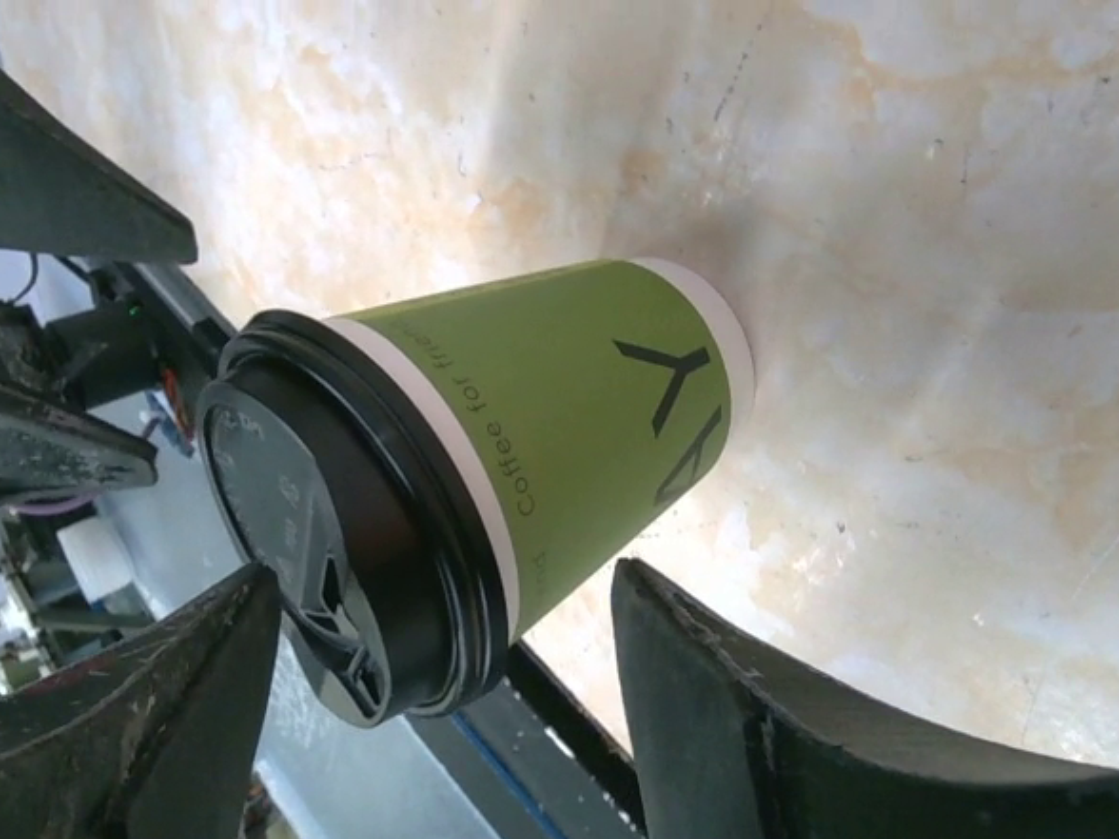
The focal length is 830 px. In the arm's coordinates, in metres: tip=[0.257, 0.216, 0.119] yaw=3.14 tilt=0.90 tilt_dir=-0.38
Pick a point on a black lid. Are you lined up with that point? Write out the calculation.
Black lid: pixel (339, 489)
Where the gripper would land if lowered straight down: (445, 575)
Error right in the image: about -0.014 m
Error up in the image: about 0.017 m
Image right, in the arm's axes = (cos(yaw), sin(yaw)) = (cos(3.14), sin(3.14)) = (-1.000, 0.002)
Image up, in the arm's axes = (-sin(yaw), cos(yaw)) = (-0.002, -1.000)
Move = error right * image right + error up * image up = -0.014 * (-1.000, 0.002) + 0.017 * (-0.002, -1.000) = (0.014, -0.017) m
Goal = tip + move = (0.257, 0.216) + (0.014, -0.017) = (0.271, 0.199) m
Distance to move = sqrt(0.014^2 + (-0.017)^2) = 0.022 m
Lined up (within 0.02 m)? 0.022 >= 0.02, so no
